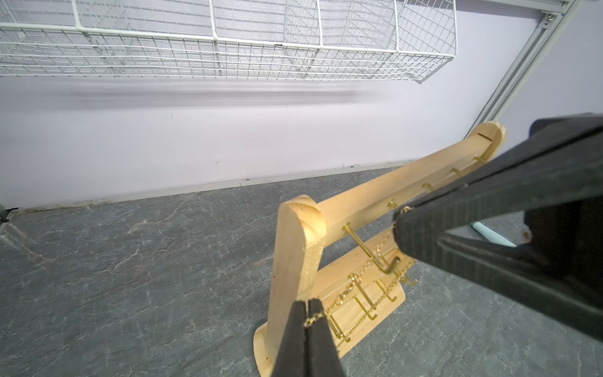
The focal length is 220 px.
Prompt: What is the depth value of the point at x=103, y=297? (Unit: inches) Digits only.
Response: 13

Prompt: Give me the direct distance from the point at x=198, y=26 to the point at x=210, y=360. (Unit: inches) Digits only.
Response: 18

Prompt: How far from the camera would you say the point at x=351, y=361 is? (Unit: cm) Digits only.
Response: 30

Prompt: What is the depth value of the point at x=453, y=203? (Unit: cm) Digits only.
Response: 8

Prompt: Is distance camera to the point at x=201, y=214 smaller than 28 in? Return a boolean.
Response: True

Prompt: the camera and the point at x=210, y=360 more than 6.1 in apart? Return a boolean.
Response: True

